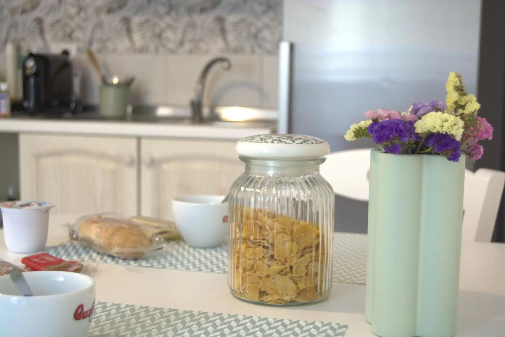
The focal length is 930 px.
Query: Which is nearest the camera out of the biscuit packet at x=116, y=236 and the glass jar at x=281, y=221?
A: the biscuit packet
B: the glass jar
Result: B
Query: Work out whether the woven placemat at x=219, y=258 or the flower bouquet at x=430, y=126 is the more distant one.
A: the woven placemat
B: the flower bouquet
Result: A
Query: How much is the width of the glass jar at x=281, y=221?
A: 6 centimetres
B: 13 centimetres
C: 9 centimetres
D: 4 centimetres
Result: B
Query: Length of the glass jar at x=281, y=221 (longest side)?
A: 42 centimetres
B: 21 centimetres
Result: B
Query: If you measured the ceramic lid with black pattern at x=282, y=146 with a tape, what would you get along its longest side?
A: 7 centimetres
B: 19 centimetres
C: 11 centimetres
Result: C
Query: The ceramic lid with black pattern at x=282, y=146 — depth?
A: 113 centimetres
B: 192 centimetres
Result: A
